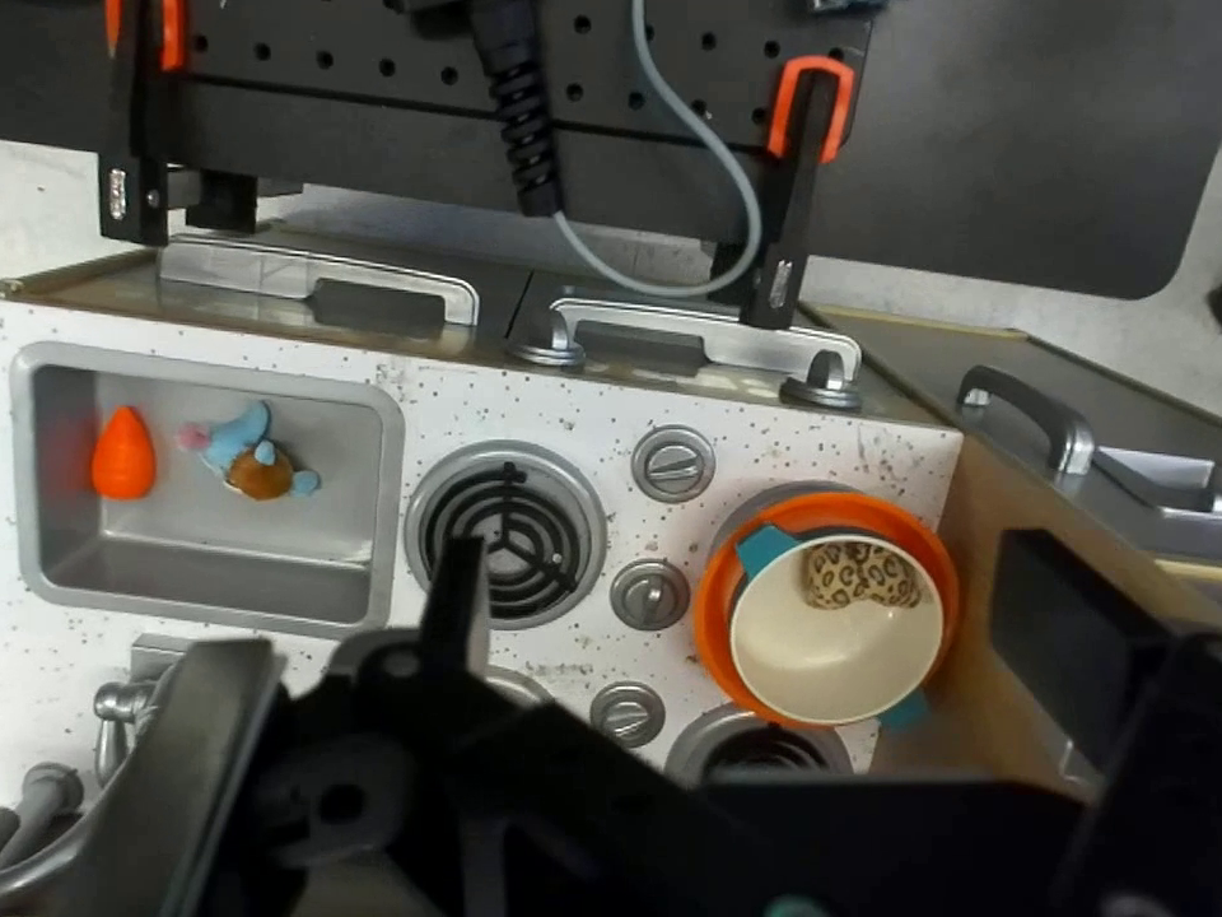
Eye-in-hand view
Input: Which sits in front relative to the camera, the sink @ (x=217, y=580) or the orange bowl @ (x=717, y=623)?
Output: orange bowl
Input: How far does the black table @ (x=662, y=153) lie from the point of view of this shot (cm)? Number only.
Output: 39
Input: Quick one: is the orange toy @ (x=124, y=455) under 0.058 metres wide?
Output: Yes
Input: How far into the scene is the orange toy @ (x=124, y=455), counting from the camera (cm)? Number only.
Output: 67
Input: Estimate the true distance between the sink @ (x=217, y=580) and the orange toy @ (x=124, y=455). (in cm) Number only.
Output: 11
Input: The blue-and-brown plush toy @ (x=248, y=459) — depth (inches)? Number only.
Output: 26
